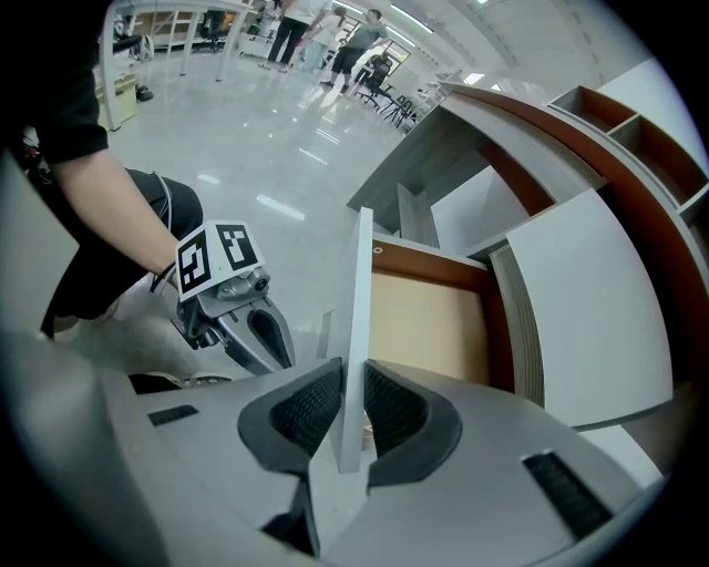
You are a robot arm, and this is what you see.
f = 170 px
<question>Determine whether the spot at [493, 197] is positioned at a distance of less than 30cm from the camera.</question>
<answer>Nope</answer>
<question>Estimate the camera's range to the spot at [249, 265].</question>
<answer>Approx. 17.1cm</answer>
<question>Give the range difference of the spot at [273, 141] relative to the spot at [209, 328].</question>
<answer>Approx. 60.8cm</answer>
